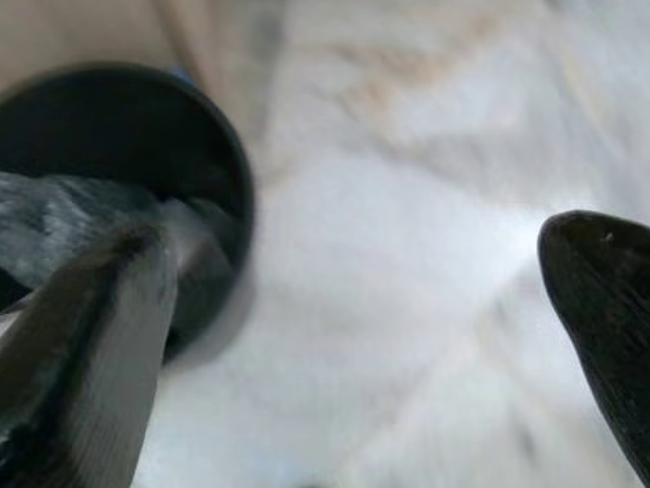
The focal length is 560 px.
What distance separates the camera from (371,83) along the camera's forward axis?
807mm

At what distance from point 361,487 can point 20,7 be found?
0.62 metres

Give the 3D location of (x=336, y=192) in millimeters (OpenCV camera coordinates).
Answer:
(14, -69, 752)

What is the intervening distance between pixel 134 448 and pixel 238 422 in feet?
2.03

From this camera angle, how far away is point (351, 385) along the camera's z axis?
686 millimetres

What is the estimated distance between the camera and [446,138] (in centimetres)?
78.1

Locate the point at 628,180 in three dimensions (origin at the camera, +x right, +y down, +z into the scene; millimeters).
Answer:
(405, -86, 774)

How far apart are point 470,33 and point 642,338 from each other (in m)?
0.84

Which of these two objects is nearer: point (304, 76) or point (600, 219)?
point (600, 219)

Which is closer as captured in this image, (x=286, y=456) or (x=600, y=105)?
(x=286, y=456)

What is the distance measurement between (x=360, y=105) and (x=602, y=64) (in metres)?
0.36

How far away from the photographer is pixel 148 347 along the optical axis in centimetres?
8.5

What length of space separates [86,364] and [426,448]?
0.66 m

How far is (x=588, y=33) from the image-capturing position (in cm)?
83.6

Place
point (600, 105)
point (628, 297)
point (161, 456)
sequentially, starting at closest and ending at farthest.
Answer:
point (628, 297), point (161, 456), point (600, 105)

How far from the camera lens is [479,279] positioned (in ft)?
2.37

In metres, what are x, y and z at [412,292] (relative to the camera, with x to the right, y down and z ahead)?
(0.108, 0.059, 0.716)

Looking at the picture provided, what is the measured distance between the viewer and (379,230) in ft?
2.42

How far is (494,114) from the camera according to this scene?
0.80 metres

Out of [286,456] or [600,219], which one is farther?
[286,456]

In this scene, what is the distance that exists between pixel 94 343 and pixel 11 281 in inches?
20.48

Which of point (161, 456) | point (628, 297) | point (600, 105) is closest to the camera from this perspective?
point (628, 297)

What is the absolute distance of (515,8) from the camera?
0.84 m
